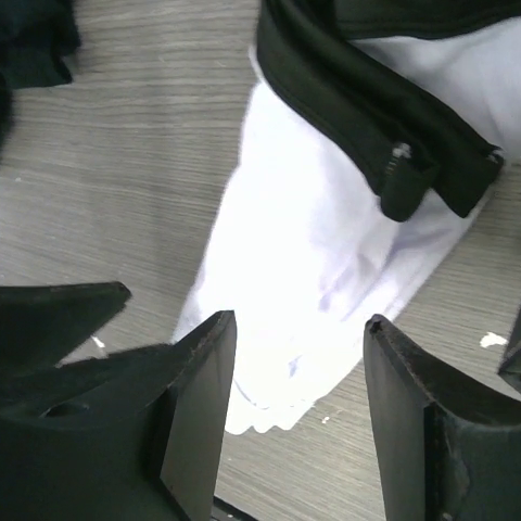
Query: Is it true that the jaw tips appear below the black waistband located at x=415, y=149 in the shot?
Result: Yes.
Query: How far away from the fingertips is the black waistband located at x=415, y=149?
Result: 2.5 inches.
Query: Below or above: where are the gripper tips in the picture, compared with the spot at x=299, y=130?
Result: Below.
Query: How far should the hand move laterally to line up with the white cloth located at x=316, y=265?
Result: 0.3 inches right.
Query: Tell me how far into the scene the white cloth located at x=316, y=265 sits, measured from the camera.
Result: 7.2 inches.
